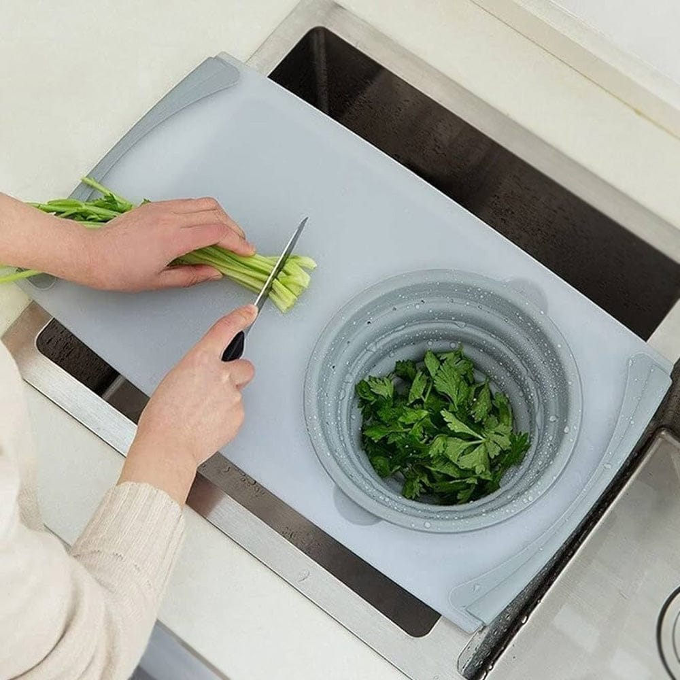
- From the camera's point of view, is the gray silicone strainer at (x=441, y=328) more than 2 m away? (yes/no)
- no
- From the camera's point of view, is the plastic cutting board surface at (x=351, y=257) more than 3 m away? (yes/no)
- no
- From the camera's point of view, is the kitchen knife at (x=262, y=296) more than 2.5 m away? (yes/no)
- no
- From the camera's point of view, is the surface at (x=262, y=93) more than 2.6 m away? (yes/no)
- no
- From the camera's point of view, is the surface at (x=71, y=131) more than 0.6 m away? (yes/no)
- yes
